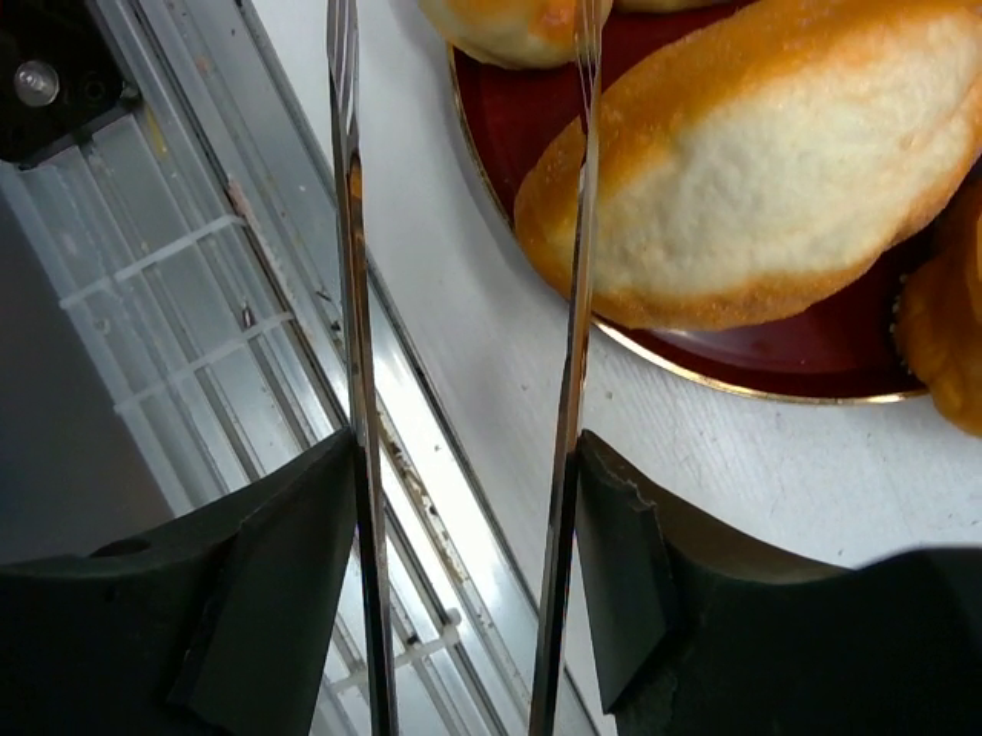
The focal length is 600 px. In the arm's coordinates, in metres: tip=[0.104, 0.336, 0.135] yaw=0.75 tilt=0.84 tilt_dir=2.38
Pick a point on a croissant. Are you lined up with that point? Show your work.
Croissant: at (939, 318)
Spot straight below the gripper: (493, 401)
Offset right in the picture ~ 0.163 m
Offset up in the picture ~ 0.037 m
Picture right, in the arm's axes = (cos(yaw), sin(yaw)) = (cos(0.75), sin(0.75)) = (0.732, 0.682)
Picture up, in the arm's axes = (-sin(yaw), cos(yaw)) = (-0.682, 0.732)
Move = offset right * picture right + offset up * picture up = 0.163 * (0.732, 0.682) + 0.037 * (-0.682, 0.732) = (0.094, 0.138) m
Target = tip + move = (0.104, 0.336) + (0.094, 0.138) = (0.198, 0.474) m
Length of the move = sqrt(0.094**2 + 0.138**2) = 0.167 m
Lined up (within 0.02 m)? 0.167 >= 0.02, so no
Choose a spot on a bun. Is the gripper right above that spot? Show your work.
Bun: at (513, 34)
Spot straight below the gripper: (493, 401)
Offset right in the picture ~ 0.008 m
Offset up in the picture ~ 0.133 m
Picture right, in the arm's axes = (cos(yaw), sin(yaw)) = (cos(0.75), sin(0.75)) = (0.732, 0.682)
Picture up, in the arm's axes = (-sin(yaw), cos(yaw)) = (-0.682, 0.732)
Move = offset right * picture right + offset up * picture up = 0.008 * (0.732, 0.682) + 0.133 * (-0.682, 0.732) = (-0.085, 0.103) m
Target = tip + move = (0.104, 0.336) + (-0.085, 0.103) = (0.019, 0.439) m
Length of the move = sqrt((-0.085)**2 + 0.103**2) = 0.134 m
Lined up (within 0.02 m)? 0.134 >= 0.02, so no
